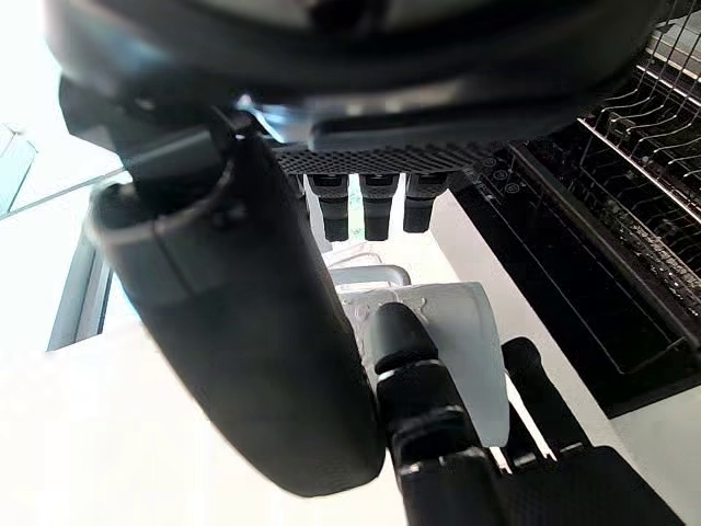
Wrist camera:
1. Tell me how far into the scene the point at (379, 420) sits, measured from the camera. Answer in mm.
About 80 millimetres from the camera.
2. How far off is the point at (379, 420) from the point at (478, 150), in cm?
That's roughly 6.8 centimetres.
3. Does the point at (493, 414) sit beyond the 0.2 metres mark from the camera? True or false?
false
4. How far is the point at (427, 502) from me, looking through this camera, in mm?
Close to 67 millimetres.
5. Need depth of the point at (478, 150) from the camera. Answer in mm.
Roughly 76 millimetres from the viewpoint.
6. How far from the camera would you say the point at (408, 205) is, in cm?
Maybe 15.5 centimetres.
